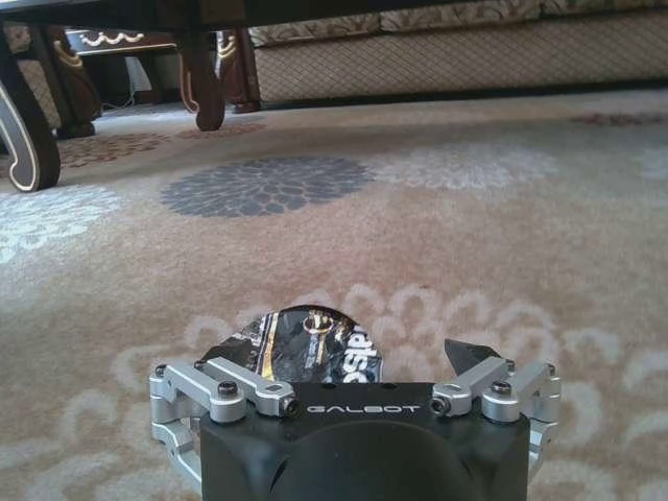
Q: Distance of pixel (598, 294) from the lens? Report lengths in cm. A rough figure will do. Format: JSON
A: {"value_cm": 32}
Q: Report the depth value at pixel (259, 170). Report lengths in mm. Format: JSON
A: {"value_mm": 805}
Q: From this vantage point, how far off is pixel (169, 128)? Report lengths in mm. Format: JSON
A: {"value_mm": 1505}
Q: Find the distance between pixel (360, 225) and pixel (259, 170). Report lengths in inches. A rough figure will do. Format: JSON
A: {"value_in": 15}
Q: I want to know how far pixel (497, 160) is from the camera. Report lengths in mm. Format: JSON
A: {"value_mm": 730}
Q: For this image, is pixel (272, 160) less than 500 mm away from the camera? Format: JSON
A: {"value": false}
